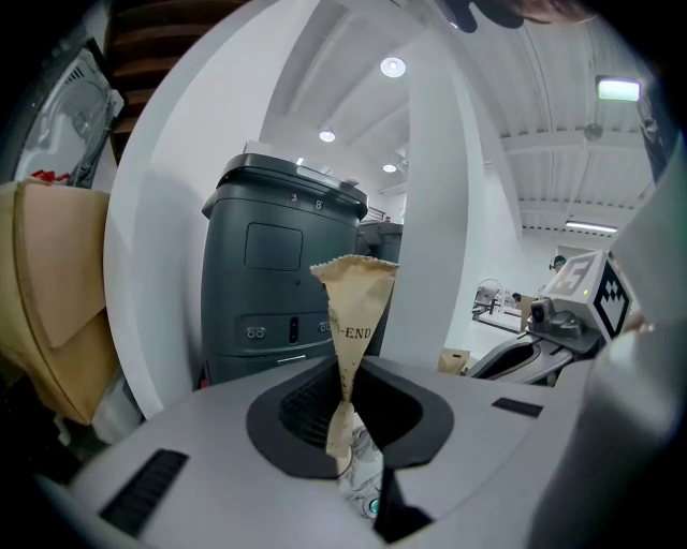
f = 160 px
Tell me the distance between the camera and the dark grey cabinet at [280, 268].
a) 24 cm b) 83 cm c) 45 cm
c) 45 cm
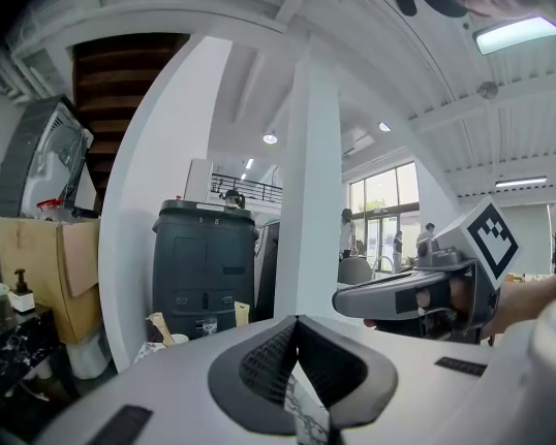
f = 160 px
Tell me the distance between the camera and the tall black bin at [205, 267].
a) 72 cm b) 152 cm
a) 72 cm
